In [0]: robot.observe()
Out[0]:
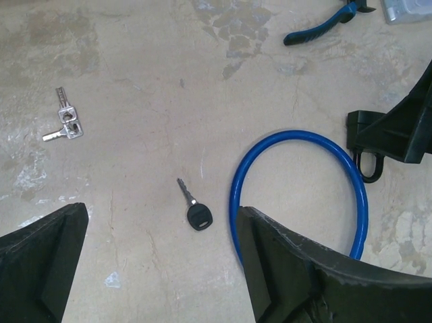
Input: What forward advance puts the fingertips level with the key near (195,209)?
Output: 0.098 m.
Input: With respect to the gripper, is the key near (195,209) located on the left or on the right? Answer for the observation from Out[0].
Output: My answer: right.
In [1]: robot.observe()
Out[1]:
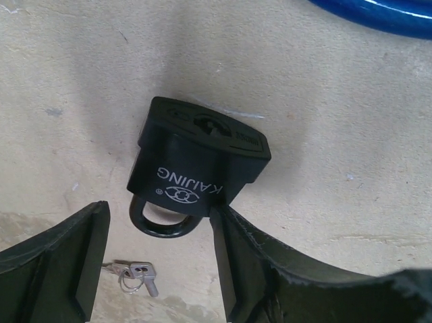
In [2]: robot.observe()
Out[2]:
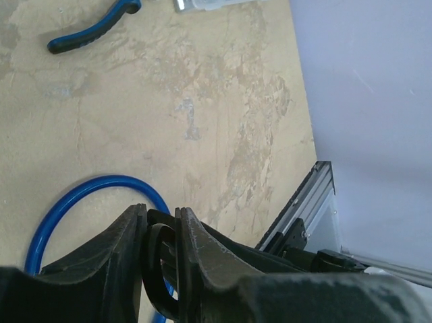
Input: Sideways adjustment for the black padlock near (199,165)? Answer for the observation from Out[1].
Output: Best guess: 0.018 m right.
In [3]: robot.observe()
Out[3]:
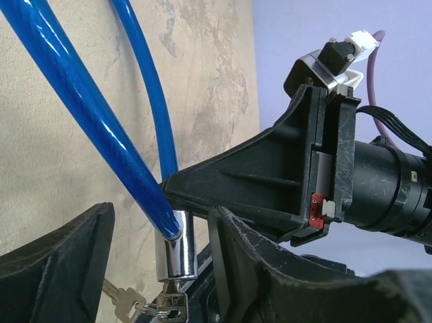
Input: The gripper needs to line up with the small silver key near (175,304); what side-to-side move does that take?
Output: I'd say 0.008 m right.
